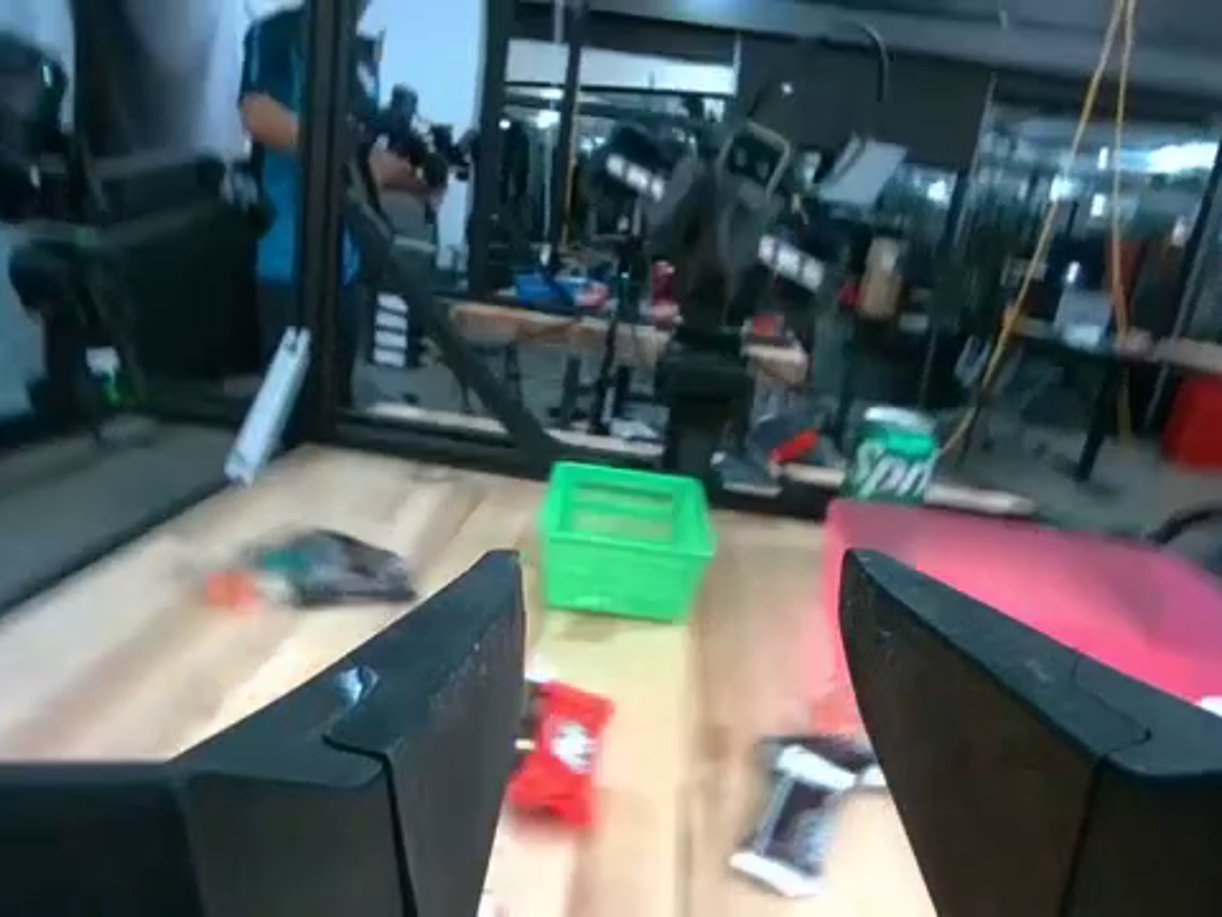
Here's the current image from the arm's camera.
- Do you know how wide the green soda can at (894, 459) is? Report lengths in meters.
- Something like 0.057 meters.
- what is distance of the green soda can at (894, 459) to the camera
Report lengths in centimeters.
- 62.9 centimeters or so.
